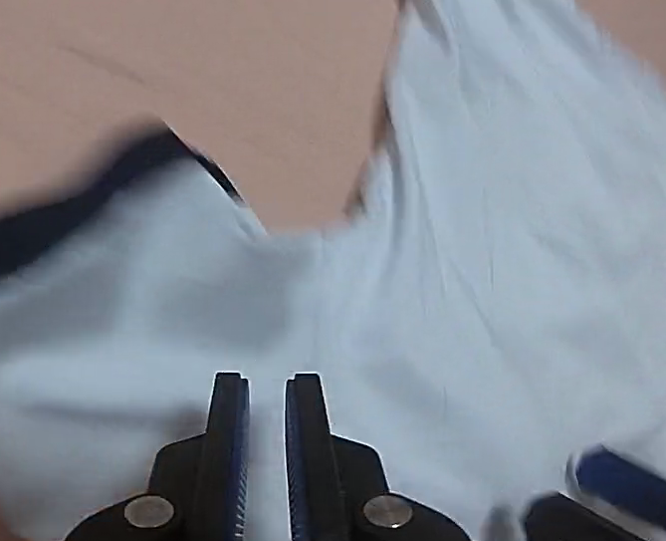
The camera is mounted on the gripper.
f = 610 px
Operator: Give me the depth of the spot at (81, 228). Roughly is fine.
Robot: around 13 centimetres
Operator: what depth is the spot at (590, 29) at
Roughly is fine.
Robot: around 31 centimetres
Operator: Quick one: depth of the spot at (488, 122)? Roughly is fine.
Robot: around 22 centimetres
Operator: Please report the distance between the lens and the spot at (198, 36). Roughly is fine.
Robot: around 16 centimetres
Operator: The spot at (488, 122) to the spot at (81, 228), how far? Roughly is fine.
Robot: around 16 centimetres
Operator: Length of the straight line joining the spot at (590, 29) and the spot at (198, 36)? Roughly is fine.
Robot: around 25 centimetres
